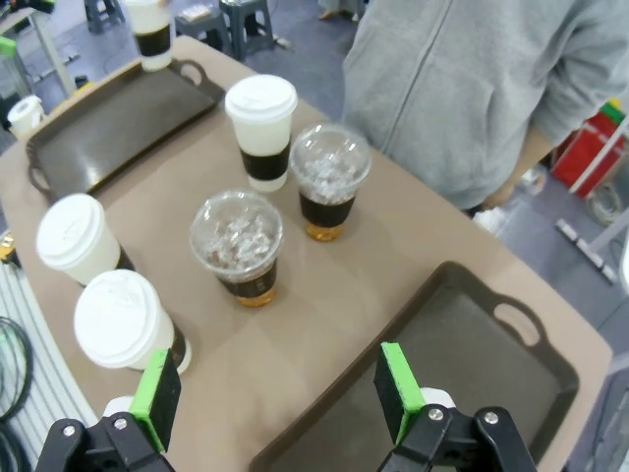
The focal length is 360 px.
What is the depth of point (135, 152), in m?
0.577
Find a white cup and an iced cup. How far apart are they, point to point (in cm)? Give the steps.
White cup: pixel (260, 103), depth: about 40.1 cm
Iced cup: pixel (237, 230), depth: about 31.4 cm
Gap across the image: about 15.6 cm
Depth gap = 40.1 - 31.4 = 8.7 cm
Distance = sqrt(gap across the image^2 + depth gap^2) = sqrt(15.6^2 + 8.7^2) = 17.9 cm
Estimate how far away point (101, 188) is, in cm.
54.0
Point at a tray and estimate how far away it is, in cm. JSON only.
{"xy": [468, 353], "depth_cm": 43.2}
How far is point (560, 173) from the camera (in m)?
1.786
